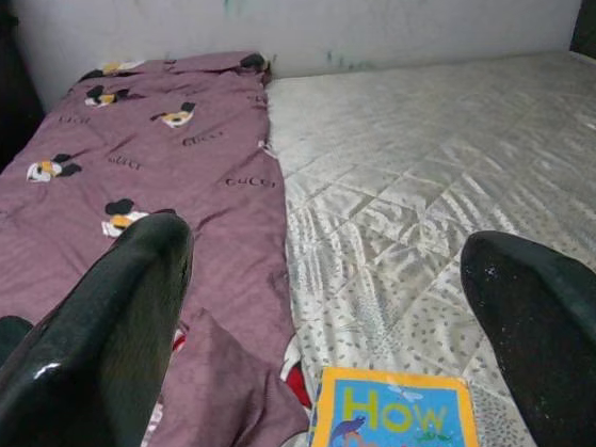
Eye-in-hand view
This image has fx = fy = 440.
[request] What's the distance to the spot at pixel <231, 95> from the camera position (centimetres)? Leave out the unit.
[reply] 118.9
[request] If I'm looking through this camera, how far away is the spot at pixel <235, 17> (centimetres)? Leave out the unit.
[reply] 133.0
[request] In terms of depth, which comes first from the camera: the spot at pixel <202, 198> or the spot at pixel <154, 357>?
[reply] spot at pixel <154, 357>
[request] In this picture, how far from the camera is the spot at pixel <467, 251> (centimetres)? Leave out the unit.
[reply] 10.0
[request] In this picture, how far from the camera is the spot at pixel <148, 387> (centimetres)? Leave out the unit.
[reply] 7.9
[request] What's the depth of the spot at pixel <303, 346> in this frame (centimetres)? Leave out the unit.
[reply] 54.7
